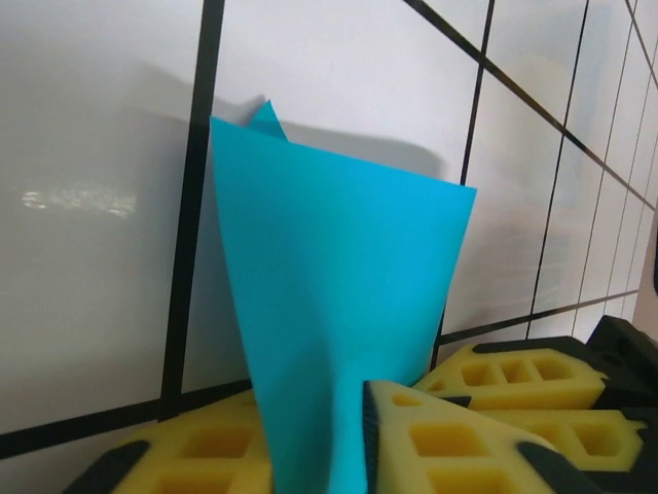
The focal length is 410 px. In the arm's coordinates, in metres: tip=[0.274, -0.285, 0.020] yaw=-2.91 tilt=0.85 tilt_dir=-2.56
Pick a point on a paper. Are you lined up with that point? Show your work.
Paper: pixel (341, 244)
Where the gripper would land, going straight down: (331, 396)
Error right in the picture ≈ 0.005 m
Error up in the picture ≈ 0.035 m
Picture right, in the arm's axes = (cos(yaw), sin(yaw)) = (cos(-2.91), sin(-2.91)) = (-0.973, -0.230)
Picture up, in the arm's axes = (-sin(yaw), cos(yaw)) = (0.230, -0.973)
Move = error right * picture right + error up * picture up = 0.005 * (-0.973, -0.230) + 0.035 * (0.230, -0.973) = (0.003, -0.035) m
New position = tip + move = (0.274, -0.285) + (0.003, -0.035) = (0.277, -0.320) m
Length of the move = sqrt(0.003^2 + (-0.035)^2) = 0.035 m
Lined up (within 0.02 m)? 0.035 >= 0.02, so no
